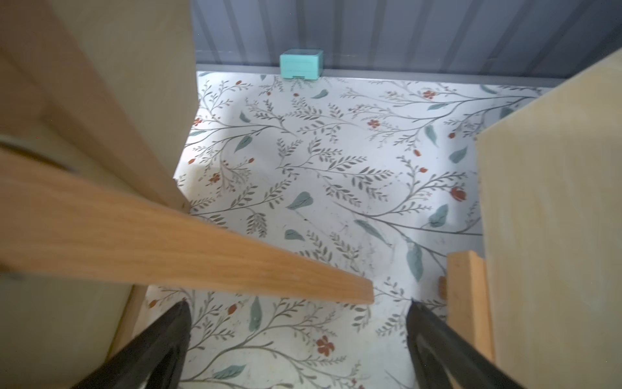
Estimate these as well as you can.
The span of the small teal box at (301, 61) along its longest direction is 6.3cm.
